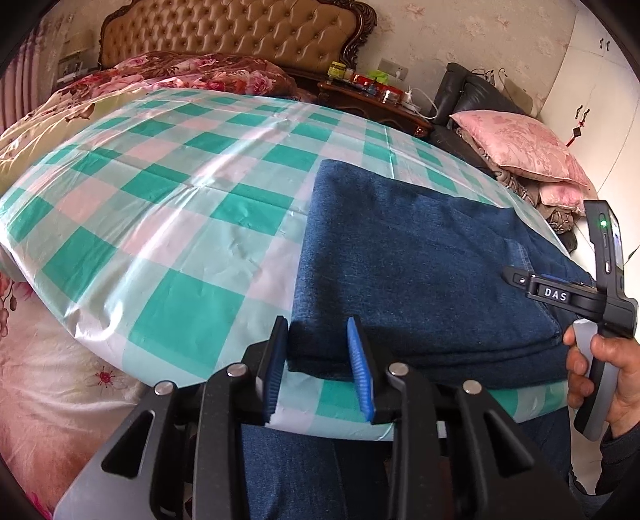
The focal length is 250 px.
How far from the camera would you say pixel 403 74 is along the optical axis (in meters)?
1.09

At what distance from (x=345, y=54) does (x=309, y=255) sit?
1.44m

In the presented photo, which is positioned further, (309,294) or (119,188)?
(119,188)

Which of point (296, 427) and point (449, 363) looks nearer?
point (296, 427)

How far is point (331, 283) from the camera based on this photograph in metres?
0.15

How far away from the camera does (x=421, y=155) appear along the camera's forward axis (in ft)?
1.39

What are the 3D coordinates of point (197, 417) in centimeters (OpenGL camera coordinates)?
(-4.0, -5.1, -6.2)

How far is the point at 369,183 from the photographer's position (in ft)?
0.76

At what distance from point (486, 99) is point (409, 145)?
0.96 metres

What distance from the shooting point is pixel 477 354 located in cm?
14.0

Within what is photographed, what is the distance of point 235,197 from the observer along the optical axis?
20.4 cm

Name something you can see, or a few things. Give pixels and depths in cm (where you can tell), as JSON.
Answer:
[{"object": "floral quilt", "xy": [192, 76], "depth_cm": 62.5}, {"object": "nightstand", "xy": [369, 109], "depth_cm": 94.3}, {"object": "tufted headboard", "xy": [239, 36]}]

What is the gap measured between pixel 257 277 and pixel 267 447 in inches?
4.47

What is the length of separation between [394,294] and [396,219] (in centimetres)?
8.3

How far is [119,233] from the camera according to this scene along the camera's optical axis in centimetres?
14.8

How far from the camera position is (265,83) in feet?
2.62

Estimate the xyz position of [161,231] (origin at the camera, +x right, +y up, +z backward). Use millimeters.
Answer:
(-121, 25, -161)
